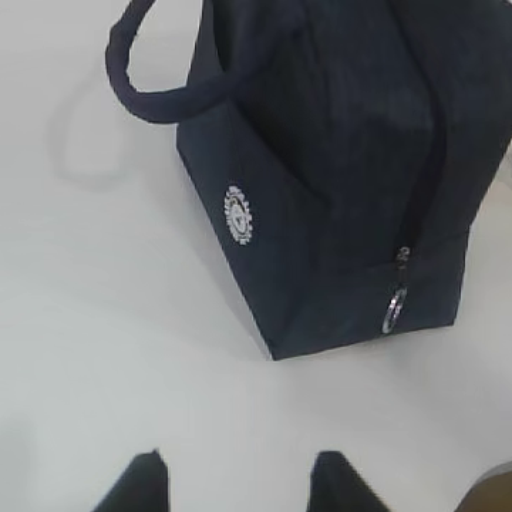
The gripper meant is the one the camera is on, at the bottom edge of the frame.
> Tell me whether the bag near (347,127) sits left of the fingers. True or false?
false
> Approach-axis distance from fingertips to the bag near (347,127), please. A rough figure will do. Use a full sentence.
Counting only the direction the gripper points, the bag near (347,127) is ahead of the jaw tips by 23cm.
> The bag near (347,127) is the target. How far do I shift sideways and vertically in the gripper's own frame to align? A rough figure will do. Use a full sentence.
To center the bag near (347,127) on the tool axis, the gripper moves 5cm to the right and 4cm up.
